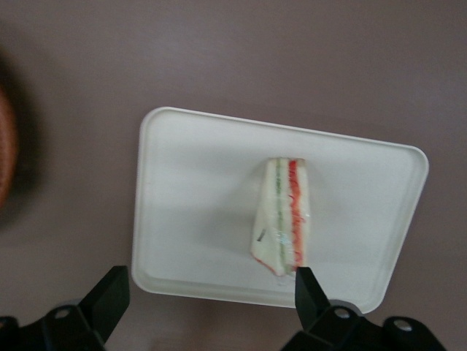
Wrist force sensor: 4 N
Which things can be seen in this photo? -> A tray, a wrapped sandwich-like wedge, gripper fingers, and part of a rounded brown object
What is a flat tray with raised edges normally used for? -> Carrying or serving items
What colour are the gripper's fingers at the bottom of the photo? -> The gripper's fingers are black.
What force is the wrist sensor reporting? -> 4 N
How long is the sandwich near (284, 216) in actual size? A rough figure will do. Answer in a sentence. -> I'd say 142 millimetres.
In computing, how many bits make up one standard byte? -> Eight bits
